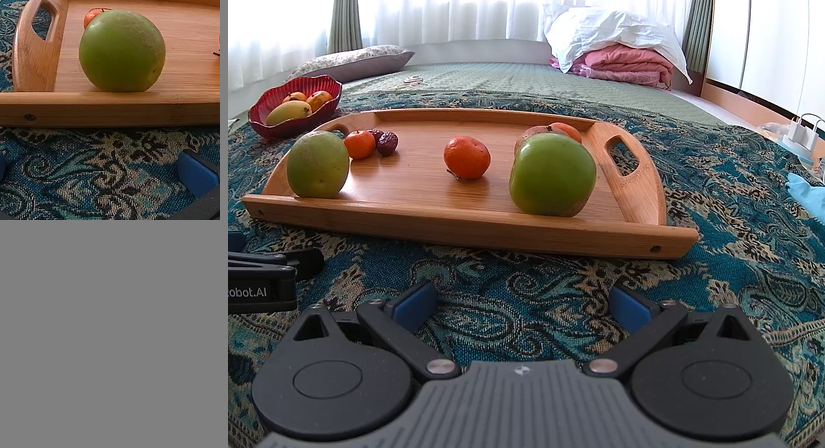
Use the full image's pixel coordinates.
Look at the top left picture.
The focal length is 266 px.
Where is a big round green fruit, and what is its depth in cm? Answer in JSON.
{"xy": [121, 51], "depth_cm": 15.7}
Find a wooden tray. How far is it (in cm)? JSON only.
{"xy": [180, 110], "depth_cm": 16.2}
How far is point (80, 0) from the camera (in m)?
0.36
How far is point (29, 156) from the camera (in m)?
0.15
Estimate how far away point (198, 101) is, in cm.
15.9
